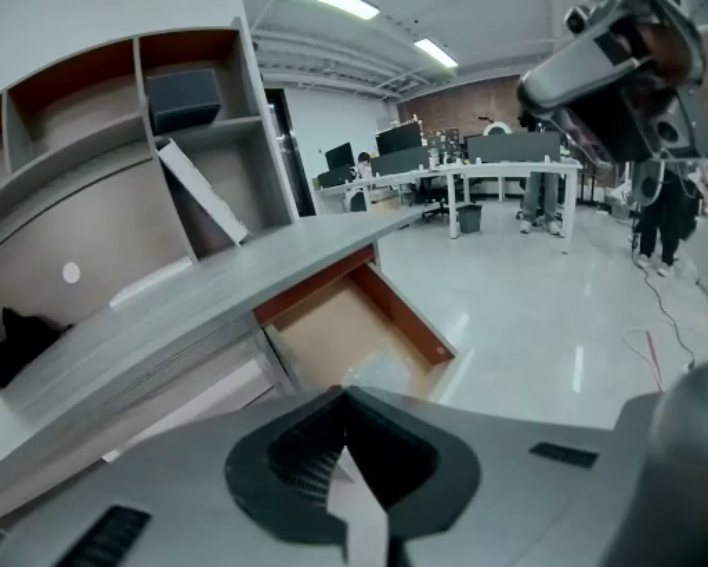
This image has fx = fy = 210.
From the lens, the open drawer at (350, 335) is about 0.32 meters away.
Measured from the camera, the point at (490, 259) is 1.74 meters away.
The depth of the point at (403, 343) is 0.34 meters.
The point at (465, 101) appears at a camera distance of 3.66 meters.
